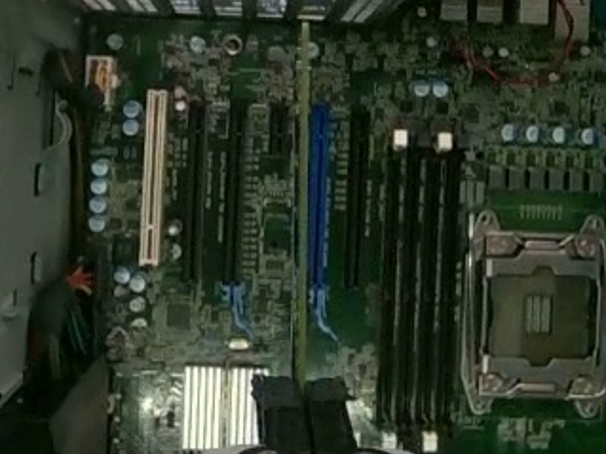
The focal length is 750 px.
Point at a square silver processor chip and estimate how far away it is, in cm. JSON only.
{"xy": [538, 323], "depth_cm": 37.7}
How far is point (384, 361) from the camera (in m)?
0.376
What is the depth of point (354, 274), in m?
0.375
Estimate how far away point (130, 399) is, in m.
0.374
